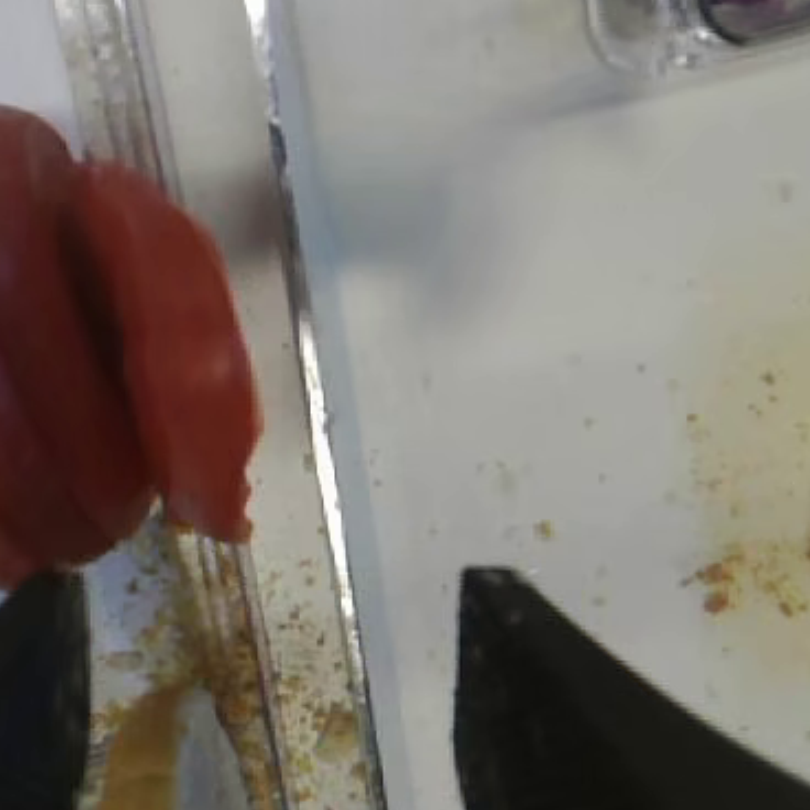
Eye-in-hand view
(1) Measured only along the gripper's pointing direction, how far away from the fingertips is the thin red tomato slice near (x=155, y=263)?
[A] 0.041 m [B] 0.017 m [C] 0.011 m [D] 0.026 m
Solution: [A] 0.041 m
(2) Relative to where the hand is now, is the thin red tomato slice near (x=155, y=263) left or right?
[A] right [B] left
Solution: [B] left
